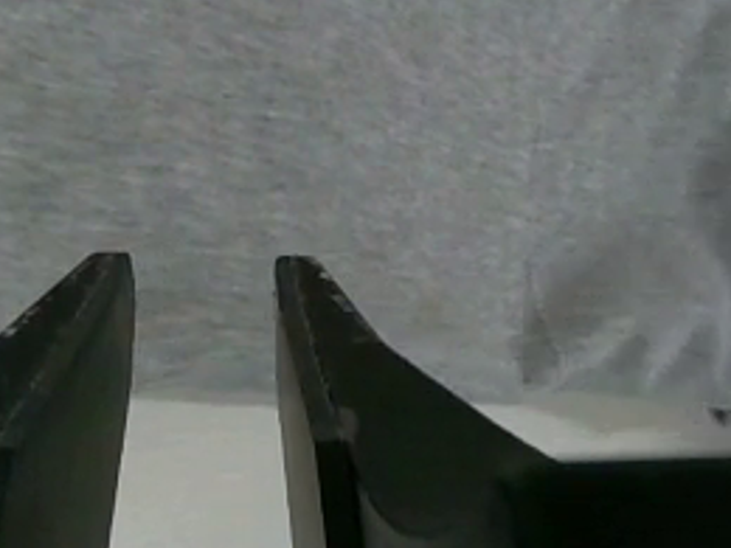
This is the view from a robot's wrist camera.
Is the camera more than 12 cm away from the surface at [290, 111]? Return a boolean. true
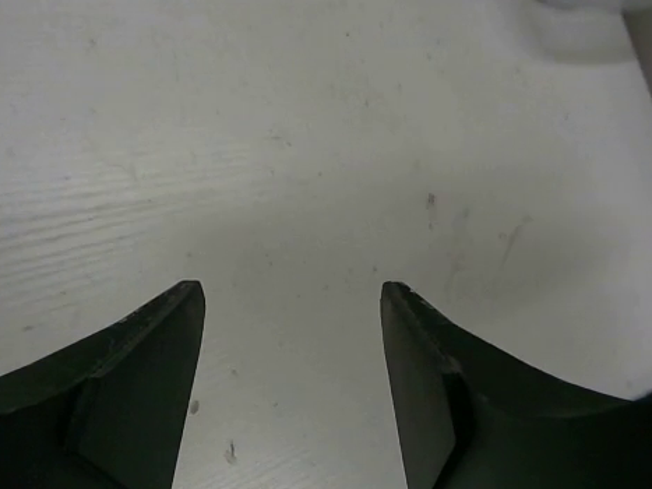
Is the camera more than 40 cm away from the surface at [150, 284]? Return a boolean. false
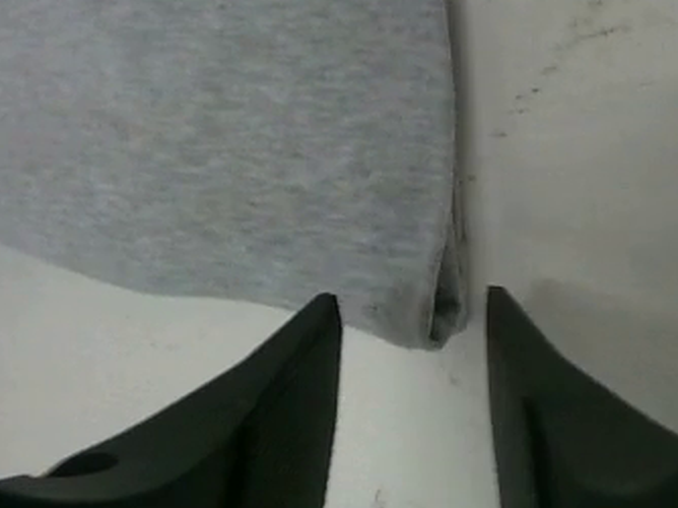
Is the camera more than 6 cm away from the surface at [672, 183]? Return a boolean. true
